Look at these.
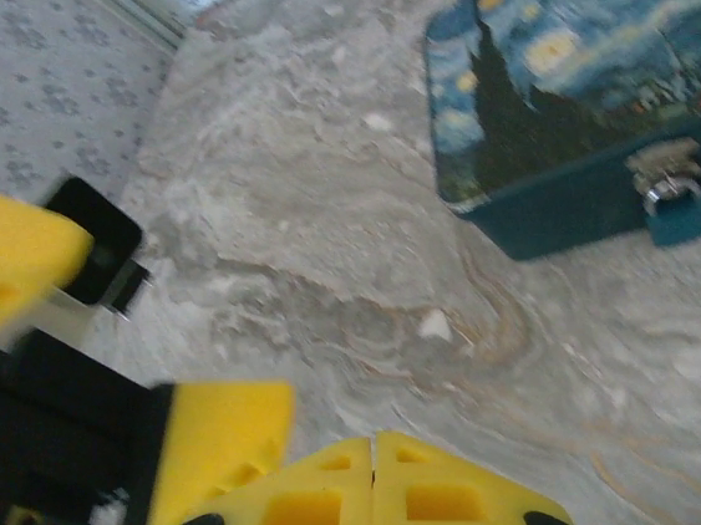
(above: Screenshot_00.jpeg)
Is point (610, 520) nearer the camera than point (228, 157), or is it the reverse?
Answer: Pretty sure it's point (610, 520).
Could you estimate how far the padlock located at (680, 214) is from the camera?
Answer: 200 mm.
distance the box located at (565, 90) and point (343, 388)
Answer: Approximately 212 mm.
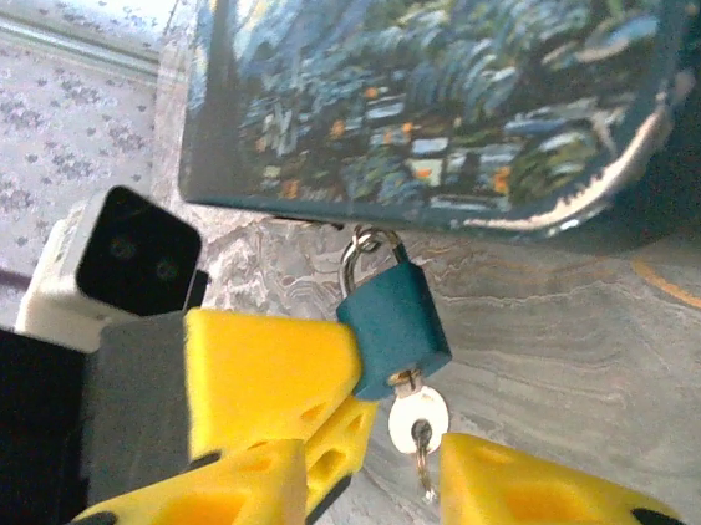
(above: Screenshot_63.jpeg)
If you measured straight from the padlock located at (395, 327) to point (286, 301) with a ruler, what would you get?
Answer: About 168 mm, straight-line.
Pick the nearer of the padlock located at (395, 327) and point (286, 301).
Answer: Pretty sure it's the padlock located at (395, 327).
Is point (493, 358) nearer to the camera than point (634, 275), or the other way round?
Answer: Point (634, 275) is closest.
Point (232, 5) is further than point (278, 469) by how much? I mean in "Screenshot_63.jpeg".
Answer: Approximately 63 mm.
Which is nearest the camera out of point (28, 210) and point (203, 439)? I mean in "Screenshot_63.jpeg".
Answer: Point (203, 439), it seems.
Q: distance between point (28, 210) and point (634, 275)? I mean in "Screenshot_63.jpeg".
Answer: About 733 mm apart.
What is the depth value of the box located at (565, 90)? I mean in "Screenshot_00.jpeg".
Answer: Estimated at 197 mm.
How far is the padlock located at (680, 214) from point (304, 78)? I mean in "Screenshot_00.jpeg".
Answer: 368 mm
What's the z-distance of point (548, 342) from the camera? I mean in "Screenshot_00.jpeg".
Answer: It's about 239 mm away.
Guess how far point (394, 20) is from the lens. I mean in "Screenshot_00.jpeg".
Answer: Looks like 417 mm.
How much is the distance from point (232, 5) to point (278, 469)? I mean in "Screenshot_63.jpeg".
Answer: Roughly 125 mm.
